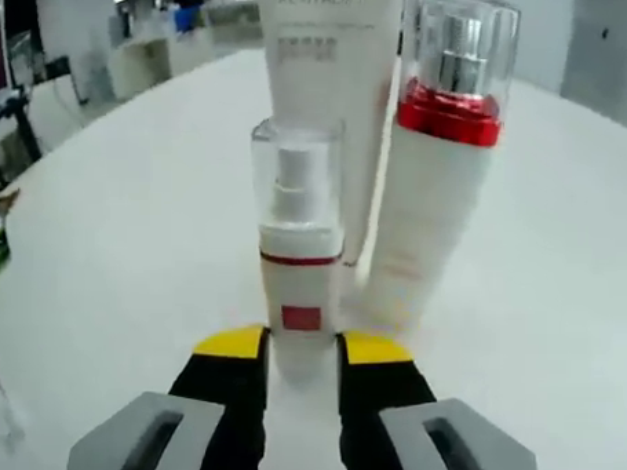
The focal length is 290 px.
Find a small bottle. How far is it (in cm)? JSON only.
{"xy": [296, 161], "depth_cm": 7.1}
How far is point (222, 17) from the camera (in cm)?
151.4
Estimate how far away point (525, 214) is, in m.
0.22
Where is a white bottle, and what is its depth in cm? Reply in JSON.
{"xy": [462, 36], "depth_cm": 7.2}
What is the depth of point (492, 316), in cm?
14.9
